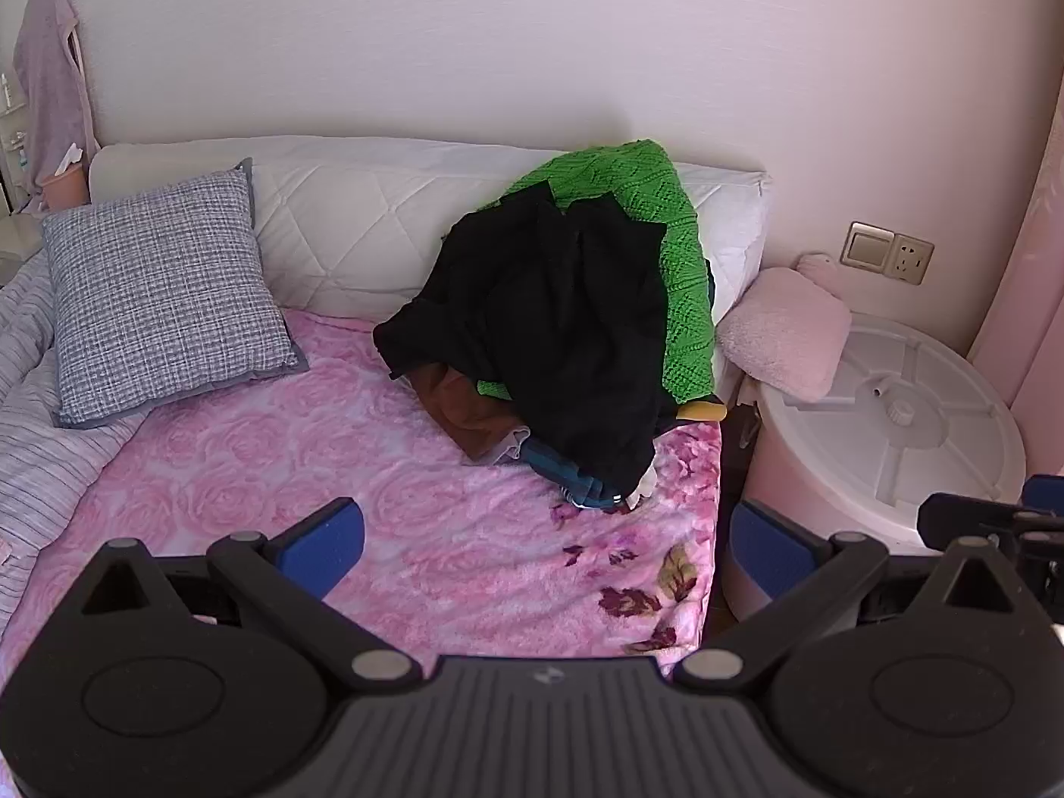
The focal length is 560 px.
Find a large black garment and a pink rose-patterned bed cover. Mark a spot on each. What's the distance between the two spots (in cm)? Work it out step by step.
Large black garment: pixel (540, 300), depth ~ 64.8 cm
Pink rose-patterned bed cover: pixel (477, 560), depth ~ 56.8 cm
Difference across the image ~ 28.9 cm
Depth difference = 64.8 - 56.8 = 8.0 cm
Straight-line distance = sqrt(difference across the image**2 + depth difference**2) = sqrt(28.9**2 + 8.0**2) = 30.0 cm
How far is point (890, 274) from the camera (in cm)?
83.1
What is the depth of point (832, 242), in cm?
83.4
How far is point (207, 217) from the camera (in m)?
0.759
